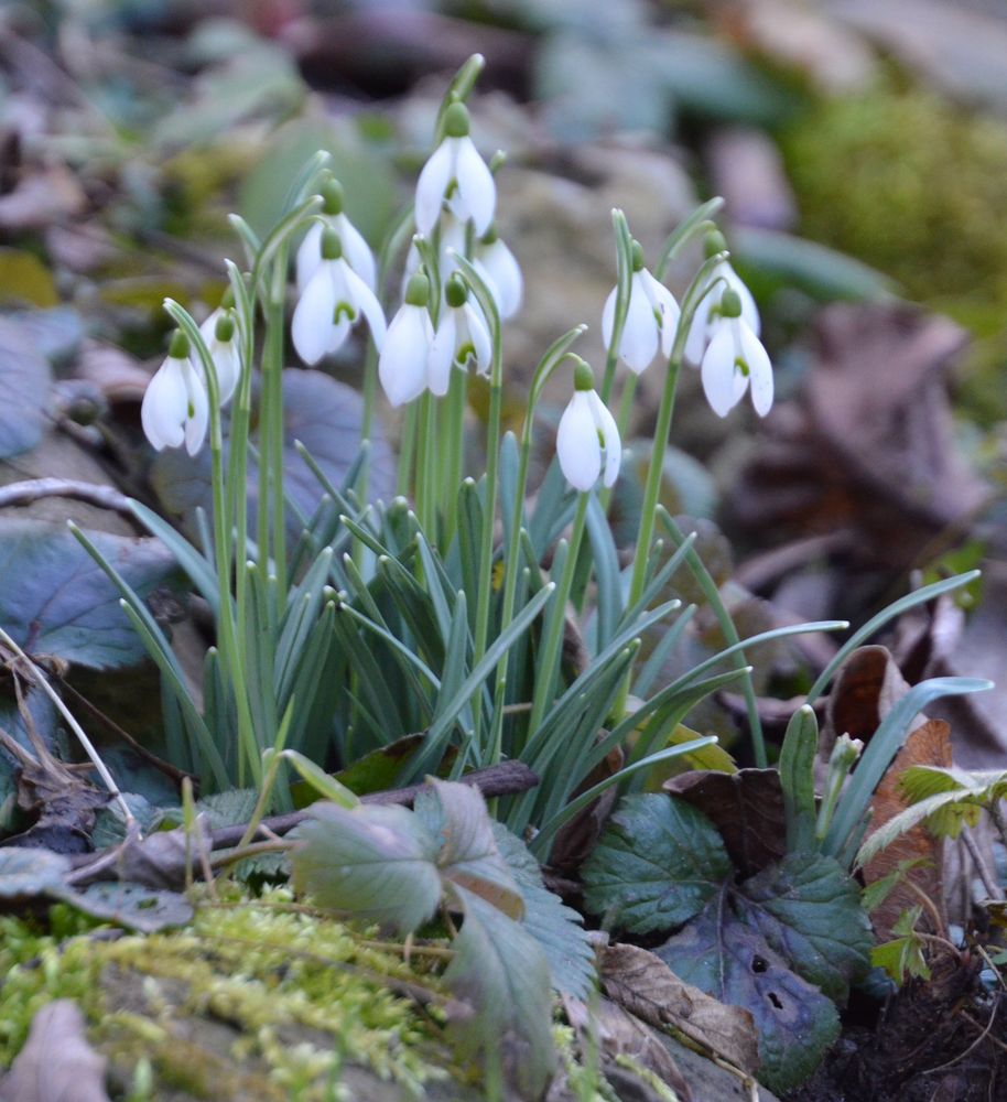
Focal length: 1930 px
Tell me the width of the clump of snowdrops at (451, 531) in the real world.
5.8 inches
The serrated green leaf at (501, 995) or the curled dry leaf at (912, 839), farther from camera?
The curled dry leaf
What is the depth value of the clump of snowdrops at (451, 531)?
16.8 inches
